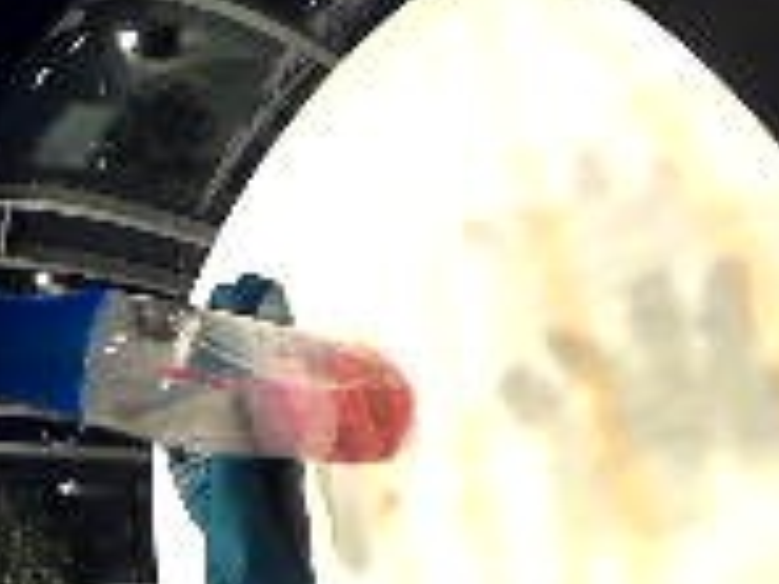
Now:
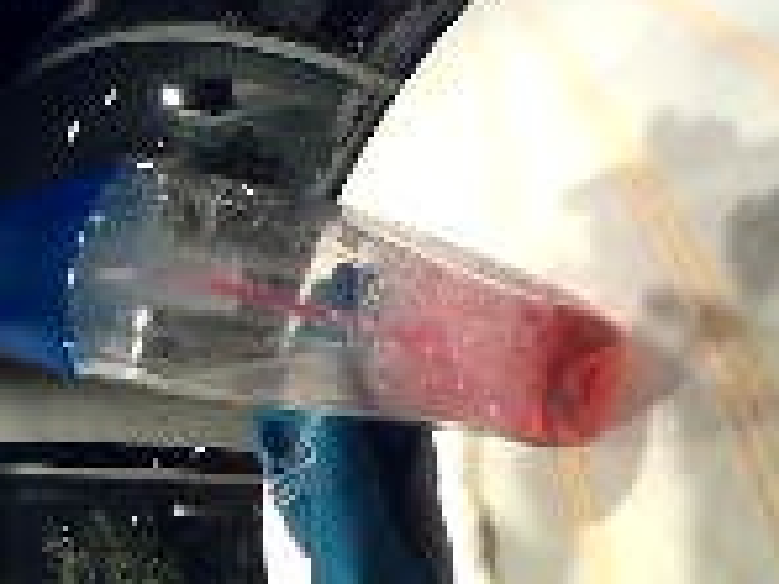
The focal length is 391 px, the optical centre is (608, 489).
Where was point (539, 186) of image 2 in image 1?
[390, 248]
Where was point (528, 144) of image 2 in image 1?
[392, 203]
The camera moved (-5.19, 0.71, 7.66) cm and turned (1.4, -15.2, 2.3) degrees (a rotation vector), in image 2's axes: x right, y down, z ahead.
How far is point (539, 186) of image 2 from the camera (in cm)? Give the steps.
Match in image 1: (390, 248)
Lens distortion: too large to triangulate
Depth ≈ 16.5 cm
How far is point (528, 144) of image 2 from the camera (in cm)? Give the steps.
Match in image 1: (392, 203)
Lens distortion: too large to triangulate
Depth ≈ 17.6 cm
